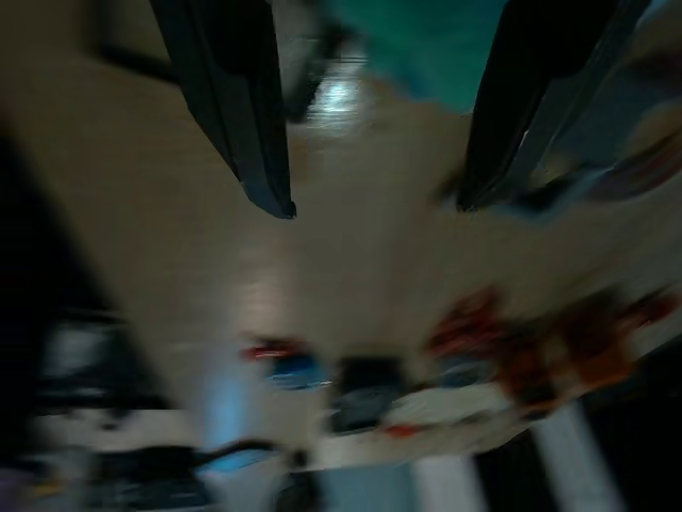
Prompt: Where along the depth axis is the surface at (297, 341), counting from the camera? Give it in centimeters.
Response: Close to 44.1 centimeters.

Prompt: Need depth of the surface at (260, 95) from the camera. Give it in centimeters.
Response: Maybe 7.3 centimeters.

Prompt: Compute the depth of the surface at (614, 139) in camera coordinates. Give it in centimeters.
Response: Somewhere near 21.9 centimeters.

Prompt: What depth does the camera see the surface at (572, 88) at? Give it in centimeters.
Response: The surface at (572, 88) sits about 6.7 centimeters away.

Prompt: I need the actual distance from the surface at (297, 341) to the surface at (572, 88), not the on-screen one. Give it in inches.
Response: ~15.7 inches

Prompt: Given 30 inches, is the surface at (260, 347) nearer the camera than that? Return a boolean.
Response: true

